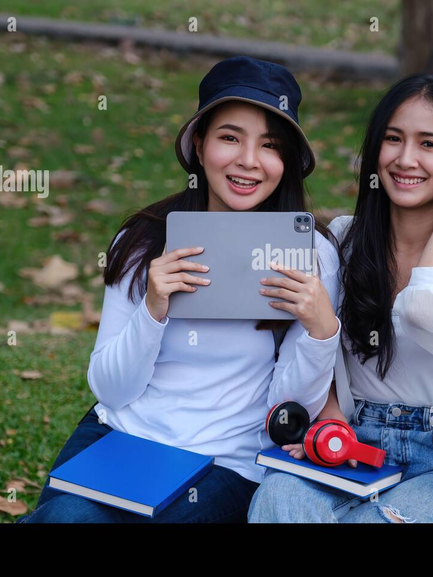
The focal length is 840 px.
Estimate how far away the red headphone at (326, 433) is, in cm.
226.4
